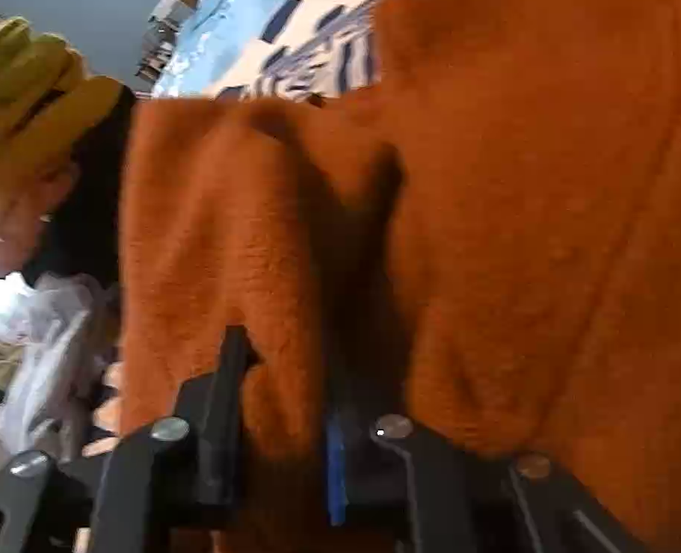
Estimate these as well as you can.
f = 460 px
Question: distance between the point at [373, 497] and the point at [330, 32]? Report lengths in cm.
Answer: About 32.3 centimeters.

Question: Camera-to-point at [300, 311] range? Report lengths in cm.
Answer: Depth: 10.3 centimeters.

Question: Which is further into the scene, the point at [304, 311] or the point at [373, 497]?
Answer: The point at [304, 311] is further away.

